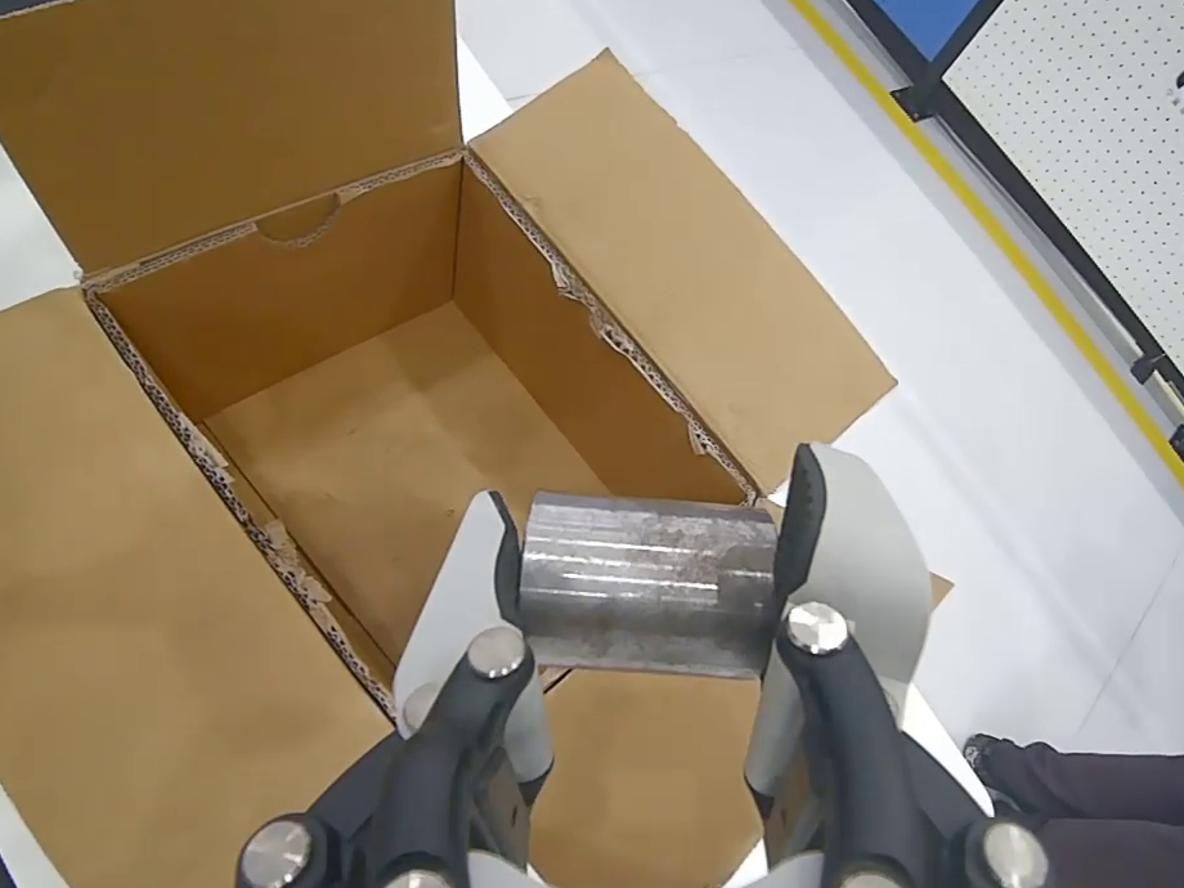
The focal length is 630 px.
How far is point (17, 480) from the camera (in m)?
0.251
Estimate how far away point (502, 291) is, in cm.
45.8
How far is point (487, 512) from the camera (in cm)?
11.5
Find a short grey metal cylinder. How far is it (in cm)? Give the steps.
Pixel: (644, 599)
Edge pixels: (637, 672), (647, 499)
Span in pixels = sqrt((647 - 637)**2 + (672 - 499)**2) = 173 px
Actual span ~ 3.3 cm
Distance = focal length * actual span / span in pixels = 630 * 3.3 / 173 = 12.0 cm
